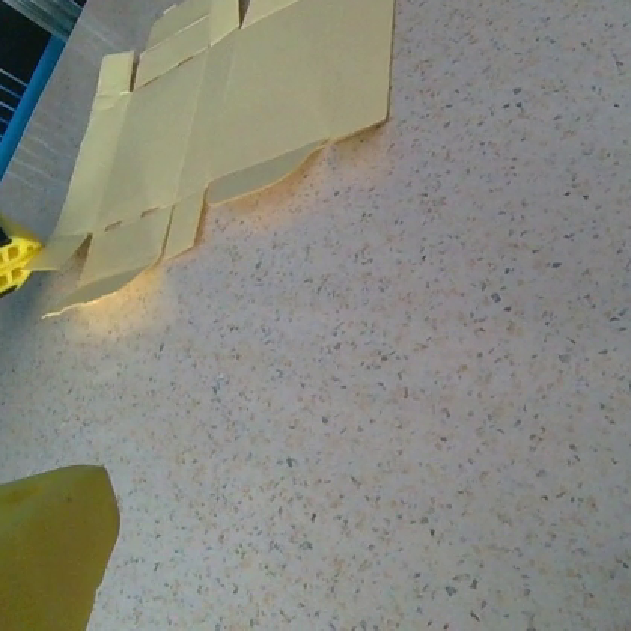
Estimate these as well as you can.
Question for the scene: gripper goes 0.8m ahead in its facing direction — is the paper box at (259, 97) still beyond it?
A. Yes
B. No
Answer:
B.
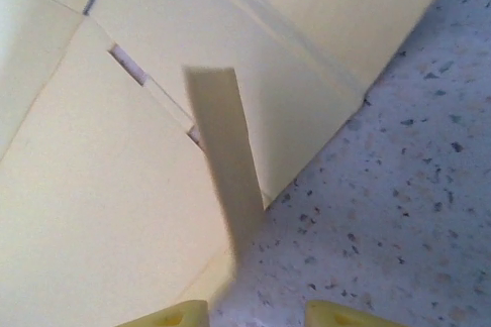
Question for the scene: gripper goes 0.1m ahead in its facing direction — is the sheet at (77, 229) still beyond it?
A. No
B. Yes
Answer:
A.
